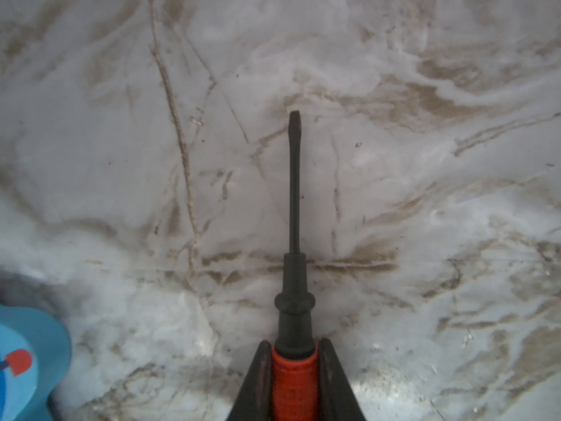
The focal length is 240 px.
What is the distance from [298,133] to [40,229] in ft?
0.372

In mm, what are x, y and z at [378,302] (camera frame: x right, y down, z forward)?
(40, 35, 92)

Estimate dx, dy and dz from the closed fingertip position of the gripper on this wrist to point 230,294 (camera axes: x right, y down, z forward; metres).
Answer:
(-0.025, -0.022, 0.006)

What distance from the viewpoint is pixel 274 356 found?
0.265 feet

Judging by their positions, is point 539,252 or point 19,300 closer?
point 539,252

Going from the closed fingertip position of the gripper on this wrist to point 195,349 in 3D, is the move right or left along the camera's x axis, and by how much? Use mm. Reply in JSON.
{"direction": "left", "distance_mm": 40}

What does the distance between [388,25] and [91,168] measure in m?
0.129

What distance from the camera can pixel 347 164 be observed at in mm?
92

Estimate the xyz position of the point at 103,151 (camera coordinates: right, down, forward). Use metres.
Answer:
(-0.072, -0.022, 0.102)

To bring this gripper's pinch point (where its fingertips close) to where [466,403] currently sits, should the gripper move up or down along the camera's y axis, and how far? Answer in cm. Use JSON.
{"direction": "down", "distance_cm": 1.9}

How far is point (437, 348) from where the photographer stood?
3.53 inches

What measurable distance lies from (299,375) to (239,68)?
106mm

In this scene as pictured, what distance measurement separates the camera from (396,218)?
0.298 feet

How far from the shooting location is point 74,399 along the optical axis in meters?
0.105

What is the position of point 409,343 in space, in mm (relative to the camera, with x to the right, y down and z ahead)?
(53, 50, 91)

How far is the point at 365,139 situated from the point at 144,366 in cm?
12.6

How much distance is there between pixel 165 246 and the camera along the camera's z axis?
100mm

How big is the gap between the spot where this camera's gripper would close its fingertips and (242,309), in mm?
26

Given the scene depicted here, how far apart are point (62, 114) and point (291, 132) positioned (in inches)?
3.67

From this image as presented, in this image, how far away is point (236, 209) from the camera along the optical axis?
3.81 inches

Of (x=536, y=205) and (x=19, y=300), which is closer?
(x=536, y=205)

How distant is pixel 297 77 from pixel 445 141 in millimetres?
62

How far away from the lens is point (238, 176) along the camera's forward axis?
96 mm

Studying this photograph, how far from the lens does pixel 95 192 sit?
0.335 feet
